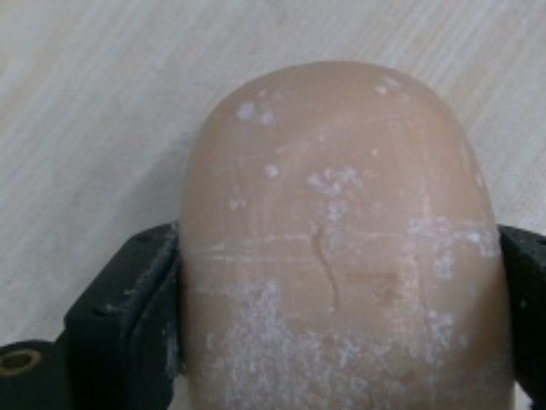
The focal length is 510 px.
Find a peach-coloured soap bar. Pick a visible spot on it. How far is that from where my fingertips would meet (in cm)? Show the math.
Where the fingertips would meet: pixel (337, 262), depth ≈ 11.4 cm
Peach-coloured soap bar: pixel (347, 316), depth ≈ 7.5 cm
Forward = object depth − fingertip depth = 7.5 − 11.4 = -3.9 cm
Right of the fingertips ≈ -0.2 cm
Down from the fingertips ≈ 0.5 cm
Straight-line distance = √(forward² + right² + down²) = √((-3.9)² + (-0.2)² + 0.5²) = 3.9 cm
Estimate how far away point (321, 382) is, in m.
0.074
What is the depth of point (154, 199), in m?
0.127
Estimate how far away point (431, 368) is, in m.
0.075
